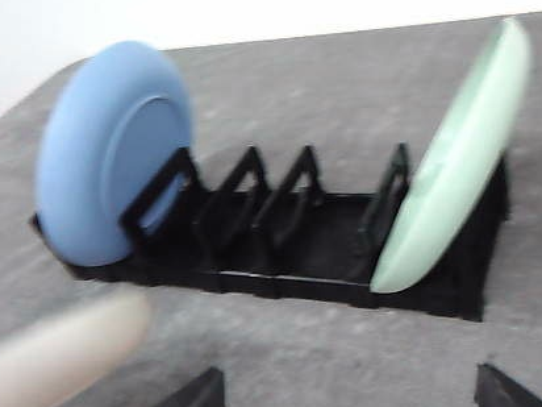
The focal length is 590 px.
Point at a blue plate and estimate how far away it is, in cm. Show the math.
Location: (119, 120)
Edge pixels: (53, 249), (162, 54)
Span in the image = sqrt((162 - 53)^2 + (249 - 54)^2) = 223 px
True span: about 18.6 cm
Distance from the camera = focal length * true span / span in the image = 590 * 18.6 / 223 = 49.2 cm
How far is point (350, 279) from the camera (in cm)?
44.9
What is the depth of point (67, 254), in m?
0.485
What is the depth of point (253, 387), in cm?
43.0
